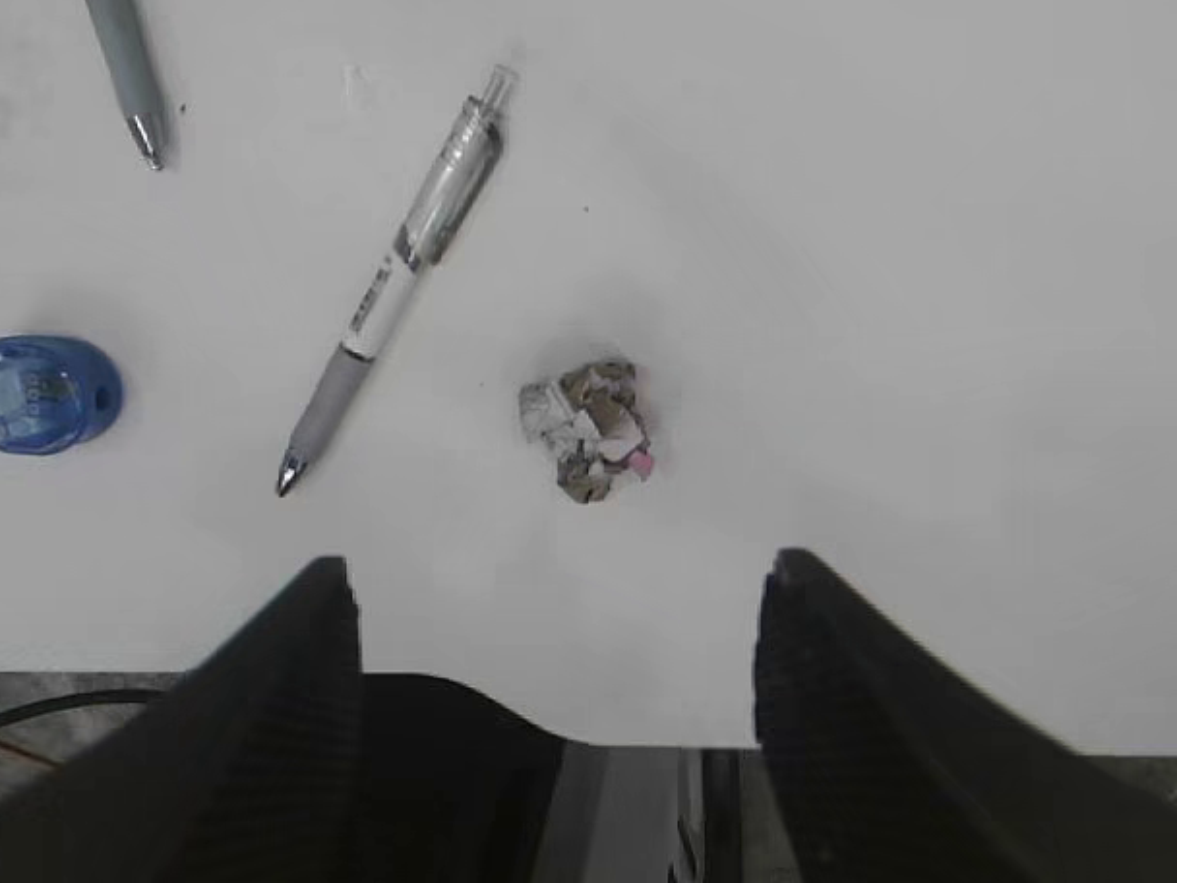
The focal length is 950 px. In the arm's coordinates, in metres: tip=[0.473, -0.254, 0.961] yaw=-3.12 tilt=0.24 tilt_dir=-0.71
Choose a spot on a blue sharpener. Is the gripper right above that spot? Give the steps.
Blue sharpener: pixel (47, 392)
Where the gripper would land: (645, 317)
Gap right in the picture ≈ -0.187 m
Gap up in the picture ≈ -0.026 m
Picture right, in the arm's axes = (cos(yaw), sin(yaw)) = (cos(-3.12), sin(-3.12)) = (-1.000, -0.022)
Picture up, in the arm's axes = (-sin(yaw), cos(yaw)) = (0.022, -1.000)
Move = gap right × picture right + gap up × picture up = -0.187 × (-1.000, -0.022) + (-0.026) × (0.022, -1.000) = (0.186, 0.030) m
Goal = tip + move = (0.473, -0.254) + (0.186, 0.030) = (0.659, -0.224) m
Distance to move = √(0.186² + 0.030²) = 0.188 m
Lined up (within 0.02 m)? 0.188 ≥ 0.02, so no
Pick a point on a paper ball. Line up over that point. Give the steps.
Paper ball: pixel (591, 428)
Where the gripper would land: (645, 317)
Gap right in the picture ≈ -0.013 m
Gap up in the picture ≈ -0.026 m
Picture right, in the arm's axes = (cos(yaw), sin(yaw)) = (cos(-3.12), sin(-3.12)) = (-1.000, -0.022)
Picture up, in the arm's axes = (-sin(yaw), cos(yaw)) = (0.022, -1.000)
Move = gap right × picture right + gap up × picture up = -0.013 × (-1.000, -0.022) + (-0.026) × (0.022, -1.000) = (0.012, 0.026) m
Goal = tip + move = (0.473, -0.254) + (0.012, 0.026) = (0.485, -0.228) m
Distance to move = √(0.012² + 0.026²) = 0.029 m
Lined up before the move (within 0.02 m)? 0.029 ≥ 0.02, so no
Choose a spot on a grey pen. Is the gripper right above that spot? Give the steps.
Grey pen: pixel (393, 283)
Where the gripper would land: (645, 317)
Gap right in the picture ≈ -0.075 m
Gap up in the picture ≈ 0.010 m
Picture right, in the arm's axes = (cos(yaw), sin(yaw)) = (cos(-3.12), sin(-3.12)) = (-1.000, -0.022)
Picture up, in the arm's axes = (-sin(yaw), cos(yaw)) = (0.022, -1.000)
Move = gap right × picture right + gap up × picture up = -0.075 × (-1.000, -0.022) + 0.010 × (0.022, -1.000) = (0.075, -0.008) m
Goal = tip + move = (0.473, -0.254) + (0.075, -0.008) = (0.548, -0.262) m
Distance to move = √(0.075² + (-0.008)²) = 0.075 m
Lined up (within 0.02 m)? 0.075 ≥ 0.02, so no
